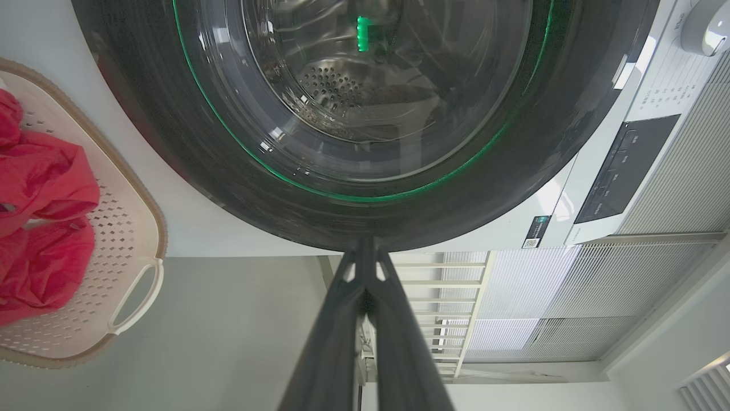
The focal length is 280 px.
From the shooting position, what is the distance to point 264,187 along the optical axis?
33.2cm

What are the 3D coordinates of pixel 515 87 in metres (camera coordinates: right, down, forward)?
(0.145, -0.104, 0.264)

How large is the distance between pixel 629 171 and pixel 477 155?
0.206 meters

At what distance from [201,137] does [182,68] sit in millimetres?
67

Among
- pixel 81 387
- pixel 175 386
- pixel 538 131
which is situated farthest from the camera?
pixel 175 386

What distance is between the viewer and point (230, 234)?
43.4 centimetres

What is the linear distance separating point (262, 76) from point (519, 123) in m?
0.277

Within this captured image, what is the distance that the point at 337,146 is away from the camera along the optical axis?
345 millimetres

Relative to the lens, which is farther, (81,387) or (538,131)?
(81,387)

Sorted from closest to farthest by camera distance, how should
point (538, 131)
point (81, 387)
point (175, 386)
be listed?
point (538, 131)
point (81, 387)
point (175, 386)

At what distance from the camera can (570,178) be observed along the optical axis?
33.4cm

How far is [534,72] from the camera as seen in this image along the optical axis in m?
0.253

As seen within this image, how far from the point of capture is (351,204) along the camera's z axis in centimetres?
34.3

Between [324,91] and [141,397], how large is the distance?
0.614m

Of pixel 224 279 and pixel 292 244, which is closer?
pixel 292 244

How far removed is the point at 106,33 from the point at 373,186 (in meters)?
0.289

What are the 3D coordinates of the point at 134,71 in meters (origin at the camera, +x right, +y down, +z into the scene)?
(-0.212, -0.116, 0.252)

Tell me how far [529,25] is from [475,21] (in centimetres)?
4.6

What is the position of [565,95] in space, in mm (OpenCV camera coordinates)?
(184, -92, 250)

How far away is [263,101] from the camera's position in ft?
1.057

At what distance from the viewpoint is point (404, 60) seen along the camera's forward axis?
0.960ft

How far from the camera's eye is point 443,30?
27.0 centimetres

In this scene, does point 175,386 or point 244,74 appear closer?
point 244,74
